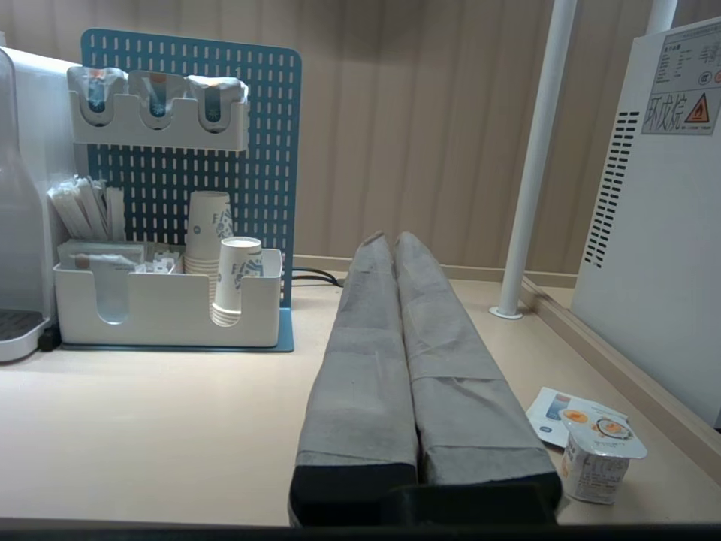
Between pixel column 428, row 226 and pixel column 591, row 340, the one that lies farther from the camera is pixel column 428, row 226.
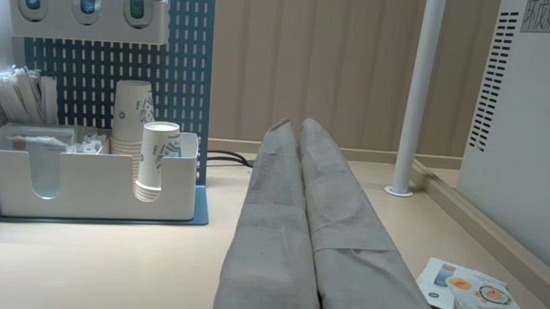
Between pixel column 466, row 103 and pixel column 156, row 103, the one that lies farther from the camera is pixel column 466, row 103.
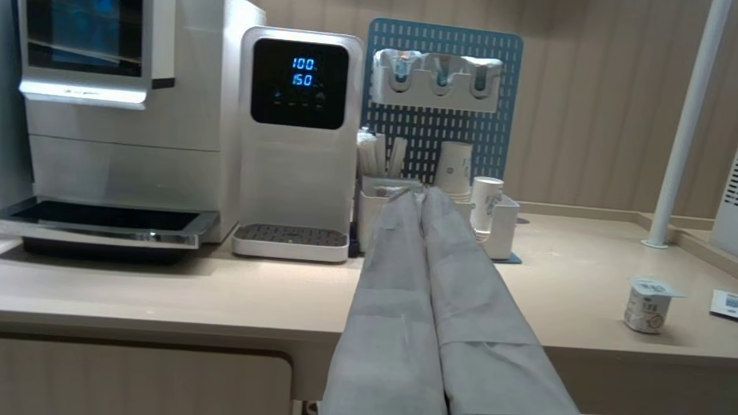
Between pixel column 590, row 150 and pixel column 545, row 241, the one that lies farther from the camera is pixel column 590, row 150.
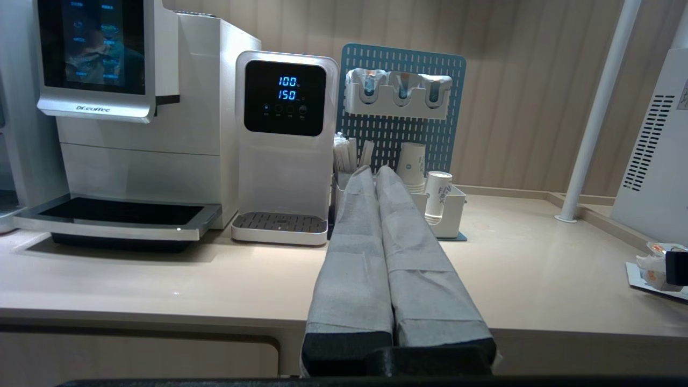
Between pixel column 290, row 236 and pixel column 301, row 316, the one that lies farther from the camera is pixel column 290, row 236.
